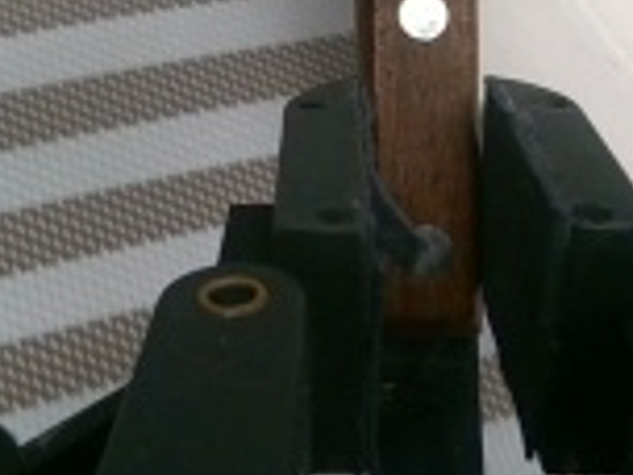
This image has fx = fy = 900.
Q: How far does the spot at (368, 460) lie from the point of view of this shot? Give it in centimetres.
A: Around 8.9 cm.
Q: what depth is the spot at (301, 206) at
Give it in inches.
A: 3.2 in from the camera.
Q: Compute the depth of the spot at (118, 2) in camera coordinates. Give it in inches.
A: It's about 7.0 in away.
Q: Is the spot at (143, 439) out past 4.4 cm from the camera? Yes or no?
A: Yes.
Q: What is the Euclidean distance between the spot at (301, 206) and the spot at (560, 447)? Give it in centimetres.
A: Estimated: 3.3 cm.
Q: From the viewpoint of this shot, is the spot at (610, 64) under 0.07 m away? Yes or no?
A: No.
